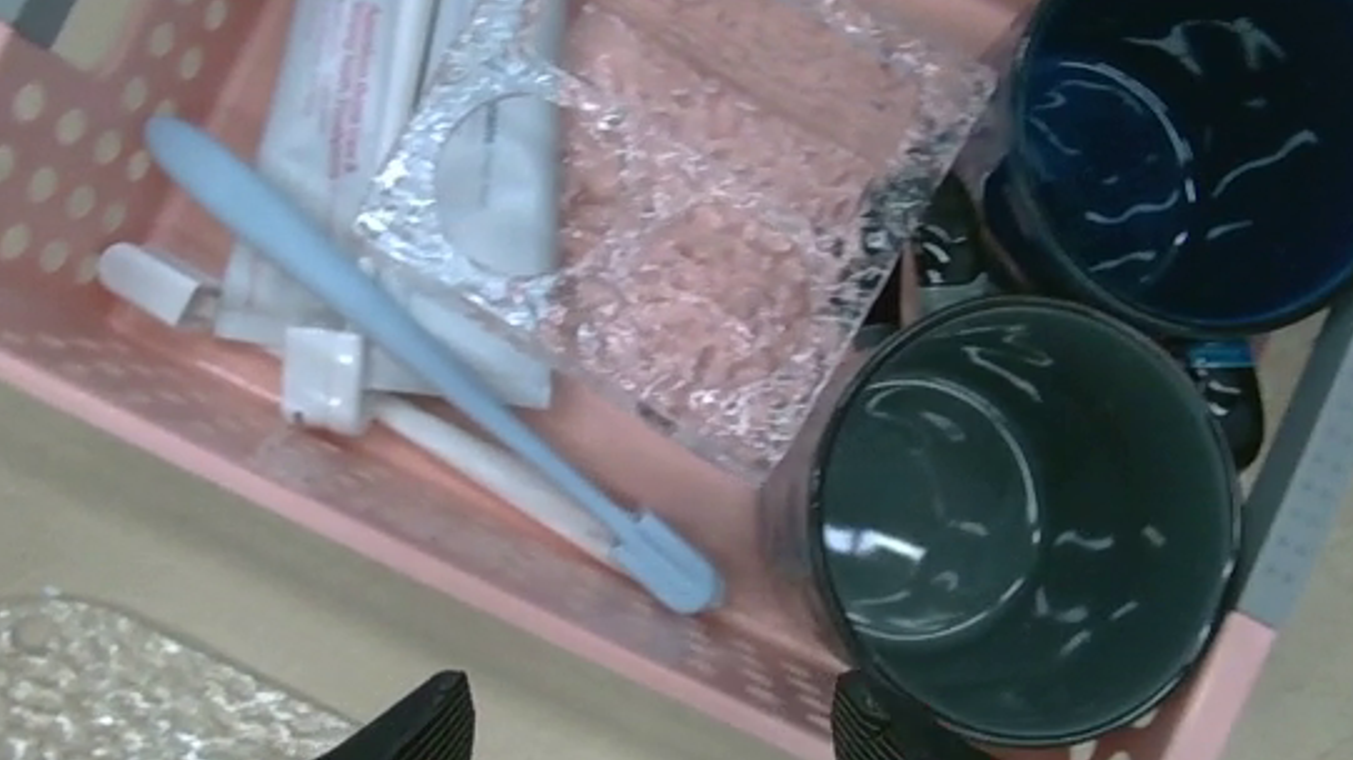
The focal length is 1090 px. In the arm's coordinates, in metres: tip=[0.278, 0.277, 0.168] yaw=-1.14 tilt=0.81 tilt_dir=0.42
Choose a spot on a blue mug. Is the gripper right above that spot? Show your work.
Blue mug: at (1204, 106)
Going straight down, the gripper lands at: (647, 602)
Offset right in the image ≈ 0.140 m
Offset up in the image ≈ 0.122 m
Image right, in the arm's axes = (cos(yaw), sin(yaw)) = (cos(-1.14), sin(-1.14)) = (0.418, -0.909)
Image up, in the arm's axes = (-sin(yaw), cos(yaw)) = (0.909, 0.418)
Move = offset right · image right + offset up · image up = 0.140 · (0.418, -0.909) + 0.122 · (0.909, 0.418) = (0.169, -0.076) m
Target = tip + move = (0.278, 0.277) + (0.169, -0.076) = (0.447, 0.201) m
Length of the move = √(0.169² + (-0.076)²) = 0.185 m
Lined up (within 0.02 m)? 0.185 ≥ 0.02, so no
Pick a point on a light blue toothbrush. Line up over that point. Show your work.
Light blue toothbrush: at (416, 356)
Going straight down, the gripper lands at: (647, 602)
Offset right in the image ≈ -0.057 m
Offset up in the image ≈ 0.060 m
Image right, in the arm's axes = (cos(yaw), sin(yaw)) = (cos(-1.14), sin(-1.14)) = (0.418, -0.909)
Image up, in the arm's axes = (-sin(yaw), cos(yaw)) = (0.909, 0.418)
Move = offset right · image right + offset up · image up = -0.057 · (0.418, -0.909) + 0.060 · (0.909, 0.418) = (0.031, 0.077) m
Target = tip + move = (0.278, 0.277) + (0.031, 0.077) = (0.309, 0.354) m
Length of the move = √(0.031² + 0.077²) = 0.083 m
Already lined up (within 0.02 m)? 0.083 ≥ 0.02, so no
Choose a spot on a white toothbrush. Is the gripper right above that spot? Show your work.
White toothbrush: at (453, 453)
Going straight down, the gripper lands at: (647, 602)
Offset right in the image ≈ -0.050 m
Offset up in the image ≈ 0.037 m
Image right, in the arm's axes = (cos(yaw), sin(yaw)) = (cos(-1.14), sin(-1.14)) = (0.418, -0.909)
Image up, in the arm's axes = (-sin(yaw), cos(yaw)) = (0.909, 0.418)
Move = offset right · image right + offset up · image up = -0.050 · (0.418, -0.909) + 0.037 · (0.909, 0.418) = (0.013, 0.061) m
Target = tip + move = (0.278, 0.277) + (0.013, 0.061) = (0.291, 0.338) m
Length of the move = √(0.013² + 0.061²) = 0.062 m
Lined up (within 0.02 m)? 0.062 ≥ 0.02, so no
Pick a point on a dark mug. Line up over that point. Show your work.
Dark mug: at (1021, 516)
Going straight down, the gripper lands at: (647, 602)
Offset right in the image ≈ 0.100 m
Offset up in the image ≈ 0.020 m
Image right, in the arm's axes = (cos(yaw), sin(yaw)) = (cos(-1.14), sin(-1.14)) = (0.418, -0.909)
Image up, in the arm's axes = (-sin(yaw), cos(yaw)) = (0.909, 0.418)
Move = offset right · image right + offset up · image up = 0.100 · (0.418, -0.909) + 0.020 · (0.909, 0.418) = (0.060, -0.083) m
Target = tip + move = (0.278, 0.277) + (0.060, -0.083) = (0.338, 0.194) m
Length of the move = √(0.060² + (-0.083)²) = 0.102 m
Already lined up (within 0.02 m)? 0.102 ≥ 0.02, so no
